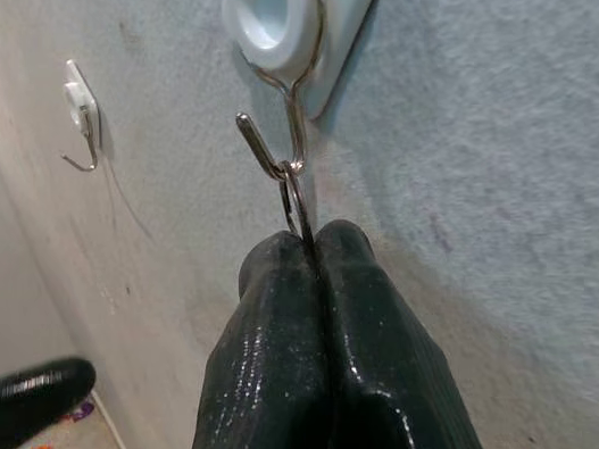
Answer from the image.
How far does the camera sit from the spot at <570, 437>?
=> Maybe 93 mm.
Please report the distance between the lens and the spot at <414, 219>.
=> The depth is 104 mm.
Is the spot at <518, 335> more remote from the camera than the spot at <184, 242>?
=> no
Which one is less deep in the scene, the spot at <480, 163> or the spot at <169, 256>?
=> The spot at <480, 163> is in front.
Give the depth of the spot at <545, 364> relative to the camera.
=> I'd say 92 mm.
how far the spot at <169, 256> from the spot at <518, 335>
=> Estimated: 214 mm.
I'm wondering how far the spot at <414, 219> is from the spot at <480, 163>.
=> Just about 22 mm.
